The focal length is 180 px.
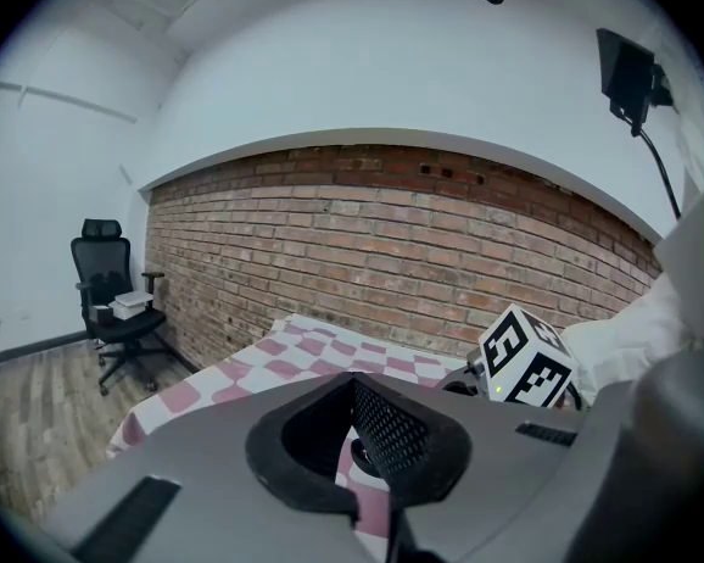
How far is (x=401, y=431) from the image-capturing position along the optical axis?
0.062 metres

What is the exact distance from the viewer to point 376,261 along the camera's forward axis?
63.6 centimetres

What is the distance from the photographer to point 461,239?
0.552m

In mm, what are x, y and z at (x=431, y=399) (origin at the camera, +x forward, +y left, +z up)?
(73, -37, -54)

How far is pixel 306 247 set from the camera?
70.4 centimetres

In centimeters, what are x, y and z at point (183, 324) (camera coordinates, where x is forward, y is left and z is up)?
(104.8, 123.5, -31.8)

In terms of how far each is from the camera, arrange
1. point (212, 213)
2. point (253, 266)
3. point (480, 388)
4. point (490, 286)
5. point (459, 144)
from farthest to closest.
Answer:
point (212, 213)
point (253, 266)
point (490, 286)
point (459, 144)
point (480, 388)

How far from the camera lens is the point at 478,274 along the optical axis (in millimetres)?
546

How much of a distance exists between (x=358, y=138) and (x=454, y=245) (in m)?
0.482

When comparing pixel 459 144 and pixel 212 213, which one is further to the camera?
pixel 212 213

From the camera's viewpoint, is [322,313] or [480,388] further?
[322,313]

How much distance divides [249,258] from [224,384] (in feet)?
2.057

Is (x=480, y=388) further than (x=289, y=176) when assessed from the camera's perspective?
No

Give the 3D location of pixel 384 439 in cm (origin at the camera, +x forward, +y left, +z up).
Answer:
(7.0, -1.5, -7.3)

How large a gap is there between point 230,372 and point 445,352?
0.656 metres

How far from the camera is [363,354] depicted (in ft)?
1.781

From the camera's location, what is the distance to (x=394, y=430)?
66 mm

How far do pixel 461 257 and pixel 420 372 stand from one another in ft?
1.261

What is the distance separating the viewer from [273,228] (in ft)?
2.429

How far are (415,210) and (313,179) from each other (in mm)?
413

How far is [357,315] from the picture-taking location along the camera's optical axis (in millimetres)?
673

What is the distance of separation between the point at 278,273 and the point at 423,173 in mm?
682

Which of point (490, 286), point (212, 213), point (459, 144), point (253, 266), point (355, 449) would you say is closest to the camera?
point (355, 449)
